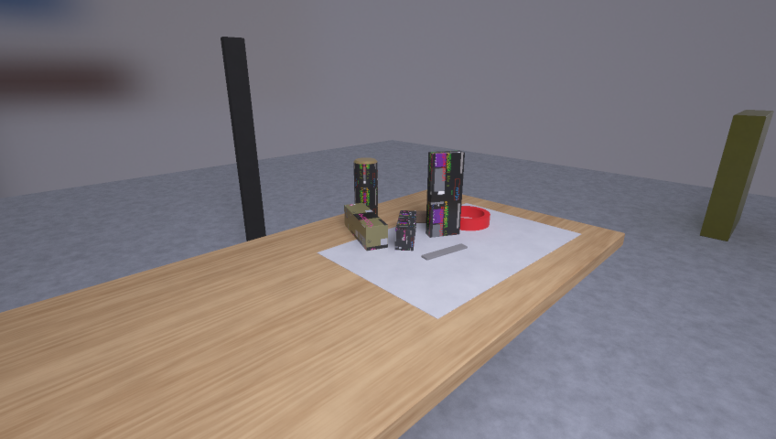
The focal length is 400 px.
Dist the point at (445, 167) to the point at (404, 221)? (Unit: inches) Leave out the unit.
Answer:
5.1
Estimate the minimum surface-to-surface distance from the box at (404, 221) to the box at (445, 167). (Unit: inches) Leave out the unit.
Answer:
0.8
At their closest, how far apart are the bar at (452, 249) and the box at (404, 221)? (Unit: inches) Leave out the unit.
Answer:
1.1
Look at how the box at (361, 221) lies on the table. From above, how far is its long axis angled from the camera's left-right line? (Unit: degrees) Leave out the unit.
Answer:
68
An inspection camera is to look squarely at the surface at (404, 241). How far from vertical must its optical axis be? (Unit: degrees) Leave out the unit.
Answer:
90
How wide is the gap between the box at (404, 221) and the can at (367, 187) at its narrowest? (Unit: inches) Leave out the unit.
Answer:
3.2
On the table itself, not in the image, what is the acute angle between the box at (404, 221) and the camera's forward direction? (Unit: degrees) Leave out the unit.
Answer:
6
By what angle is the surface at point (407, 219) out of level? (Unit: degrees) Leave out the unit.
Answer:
0
